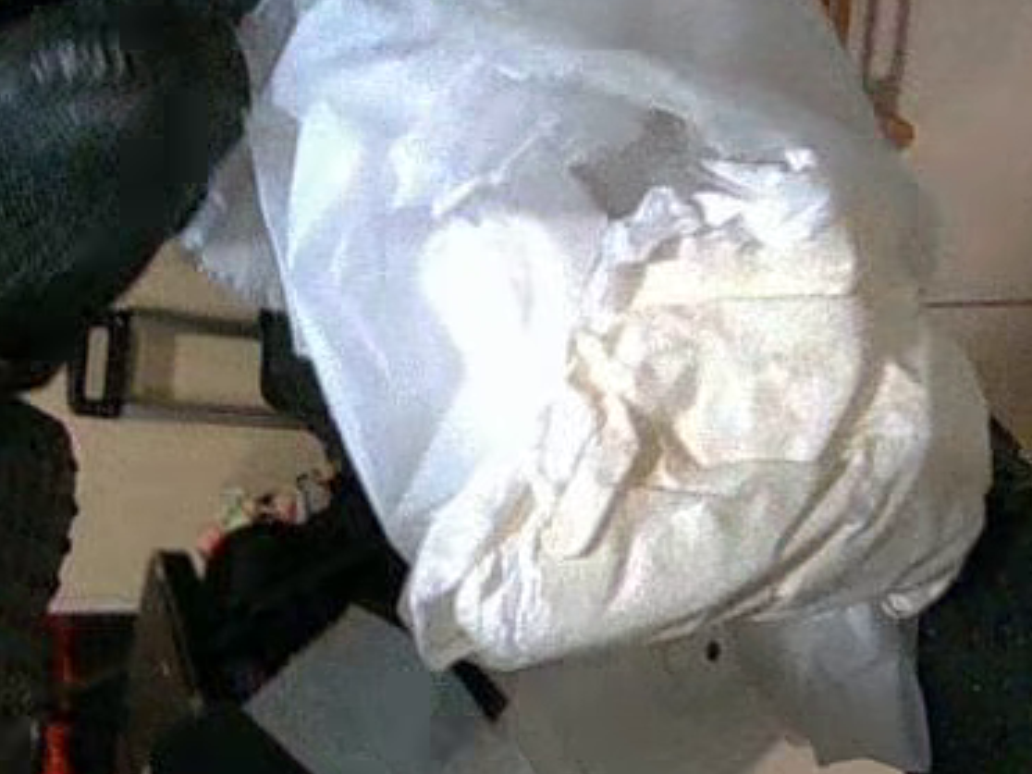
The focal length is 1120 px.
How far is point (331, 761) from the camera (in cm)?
28.7
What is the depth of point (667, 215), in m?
0.07
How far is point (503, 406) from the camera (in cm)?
7.1
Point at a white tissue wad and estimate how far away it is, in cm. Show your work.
Location: (572, 206)
Edges: (320, 376), (920, 196)
Size in the image = √((920 − 320)² + (376 − 196)²) = 626 px
Real size ≈ 4.3 cm
Distance from the camera = focal length × real size / size in the image = 1120 × 4.3 / 626 = 7.7 cm
